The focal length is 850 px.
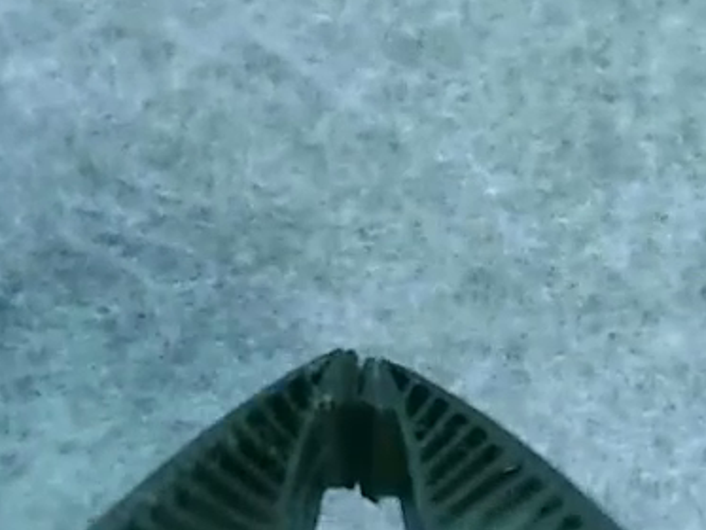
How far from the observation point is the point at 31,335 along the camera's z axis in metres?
0.137

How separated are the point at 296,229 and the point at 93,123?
0.119ft

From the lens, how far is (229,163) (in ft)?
0.458

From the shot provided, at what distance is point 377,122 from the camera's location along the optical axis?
0.463ft

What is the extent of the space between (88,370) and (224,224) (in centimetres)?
3.0

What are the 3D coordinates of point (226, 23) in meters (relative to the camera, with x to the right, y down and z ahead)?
(-0.021, -0.040, 0.141)

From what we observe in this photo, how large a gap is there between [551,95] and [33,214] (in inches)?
3.40

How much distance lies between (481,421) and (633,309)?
1.87 inches

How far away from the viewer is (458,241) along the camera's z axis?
0.140 m

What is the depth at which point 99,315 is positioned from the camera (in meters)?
0.137

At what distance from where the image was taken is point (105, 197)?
5.45 inches

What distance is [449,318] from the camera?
0.139 m

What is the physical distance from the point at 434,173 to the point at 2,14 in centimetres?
7.4

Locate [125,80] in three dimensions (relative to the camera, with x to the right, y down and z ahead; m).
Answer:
(-0.036, -0.030, 0.140)

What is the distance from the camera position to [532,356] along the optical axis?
0.139m

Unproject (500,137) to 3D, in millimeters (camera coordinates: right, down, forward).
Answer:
(25, -22, 142)

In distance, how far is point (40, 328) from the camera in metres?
0.137
